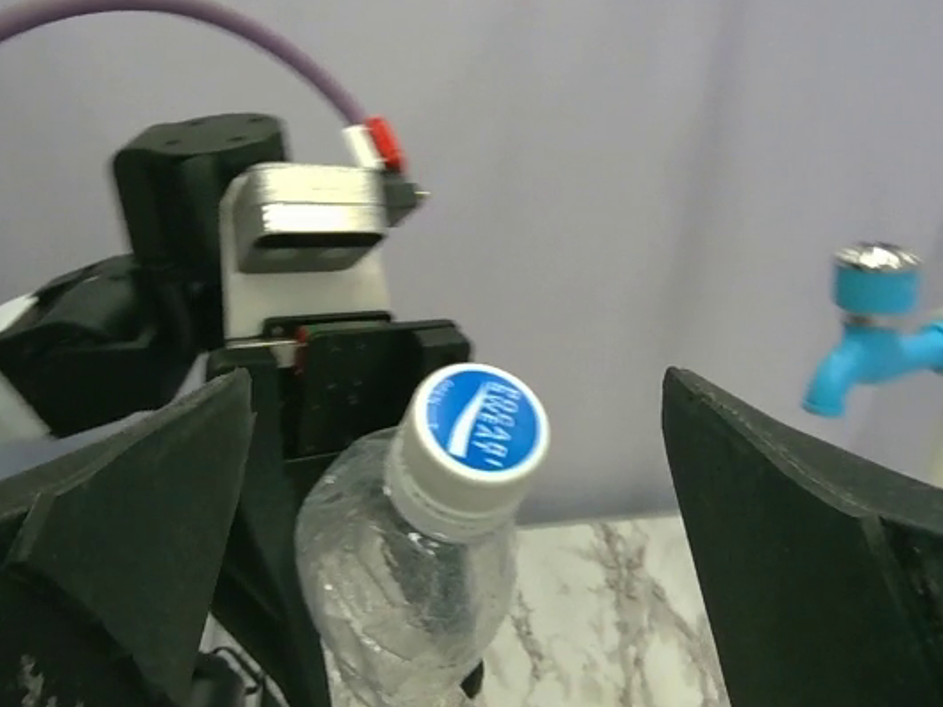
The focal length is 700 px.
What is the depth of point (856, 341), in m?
0.341
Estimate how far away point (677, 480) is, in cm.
13.6
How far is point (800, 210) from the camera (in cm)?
71.5
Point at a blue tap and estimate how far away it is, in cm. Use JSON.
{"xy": [876, 274], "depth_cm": 32.5}
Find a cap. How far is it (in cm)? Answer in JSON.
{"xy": [469, 443], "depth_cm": 13.9}
